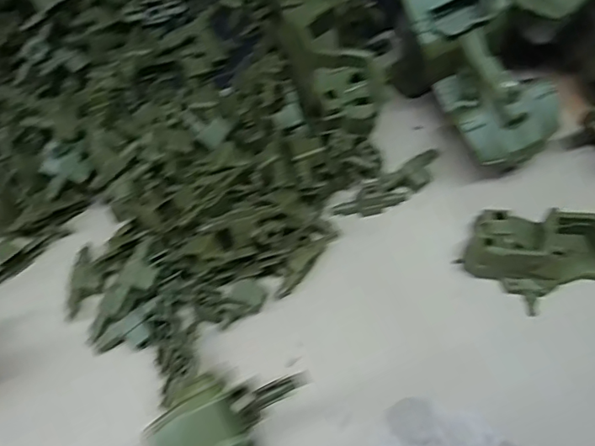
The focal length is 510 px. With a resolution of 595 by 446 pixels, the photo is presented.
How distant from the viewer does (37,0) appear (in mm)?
515

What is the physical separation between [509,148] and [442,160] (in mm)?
66

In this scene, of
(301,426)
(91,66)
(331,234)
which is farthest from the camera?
(91,66)

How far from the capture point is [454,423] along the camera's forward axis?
14.16 inches

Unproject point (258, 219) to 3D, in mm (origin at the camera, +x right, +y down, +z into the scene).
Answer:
(-31, -2, 399)

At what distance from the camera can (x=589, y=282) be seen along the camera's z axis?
41.2cm

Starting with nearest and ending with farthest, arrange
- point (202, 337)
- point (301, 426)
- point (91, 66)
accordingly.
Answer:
point (301, 426)
point (202, 337)
point (91, 66)

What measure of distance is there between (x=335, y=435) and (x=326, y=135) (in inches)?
9.80

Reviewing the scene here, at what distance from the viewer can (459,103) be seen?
18.72 inches

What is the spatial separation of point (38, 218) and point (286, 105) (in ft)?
0.790

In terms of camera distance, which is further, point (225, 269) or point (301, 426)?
point (225, 269)

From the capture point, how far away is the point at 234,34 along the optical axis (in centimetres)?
56.2

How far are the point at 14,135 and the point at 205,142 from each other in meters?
0.176

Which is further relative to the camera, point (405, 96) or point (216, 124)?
point (405, 96)

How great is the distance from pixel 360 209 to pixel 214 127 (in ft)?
0.487

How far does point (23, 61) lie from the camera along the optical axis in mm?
507

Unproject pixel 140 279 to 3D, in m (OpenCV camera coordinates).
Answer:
(-0.120, 0.044, 0.381)

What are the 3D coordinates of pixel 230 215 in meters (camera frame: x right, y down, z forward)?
(-0.055, -0.005, 0.410)

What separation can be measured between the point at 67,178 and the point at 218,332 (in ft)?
0.628

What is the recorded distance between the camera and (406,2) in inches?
17.44

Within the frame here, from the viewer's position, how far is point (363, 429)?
355 millimetres

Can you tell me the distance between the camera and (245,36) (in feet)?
1.807
